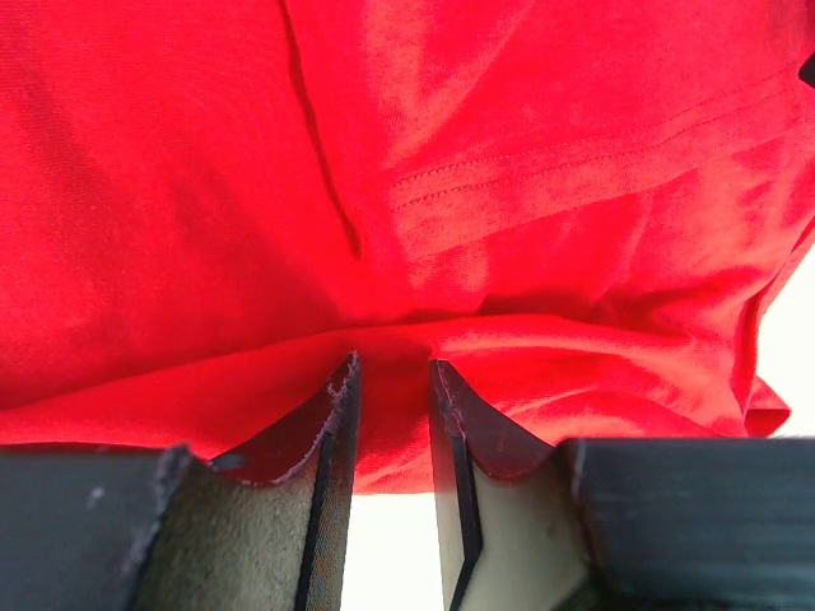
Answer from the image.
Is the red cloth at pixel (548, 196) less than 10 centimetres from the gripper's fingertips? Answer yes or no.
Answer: Yes
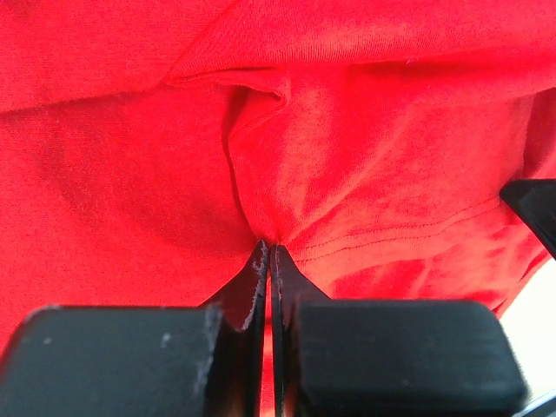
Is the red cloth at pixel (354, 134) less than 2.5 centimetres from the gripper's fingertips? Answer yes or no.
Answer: No
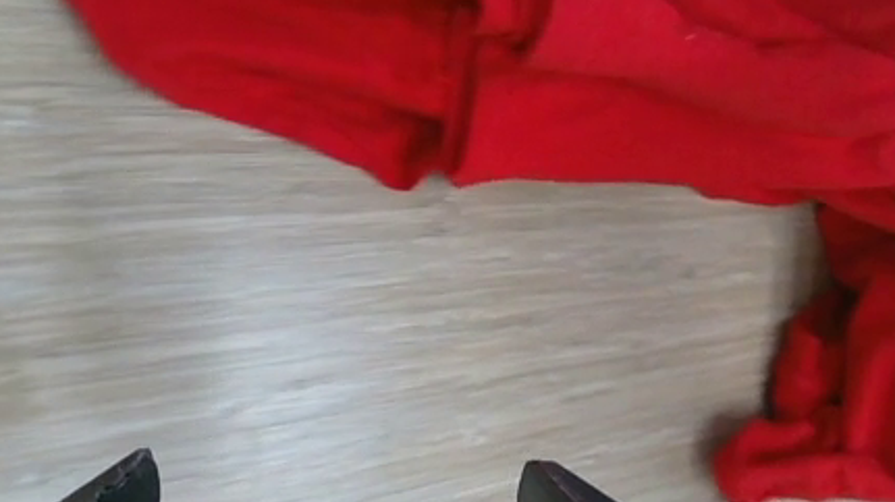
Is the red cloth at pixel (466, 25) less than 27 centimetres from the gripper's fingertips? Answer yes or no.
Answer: Yes
